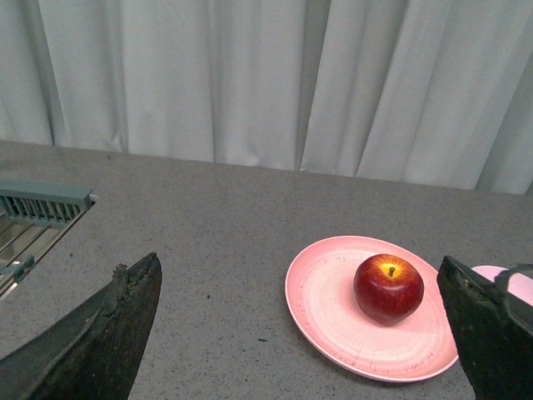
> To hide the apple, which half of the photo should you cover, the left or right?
right
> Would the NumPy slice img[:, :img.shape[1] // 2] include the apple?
no
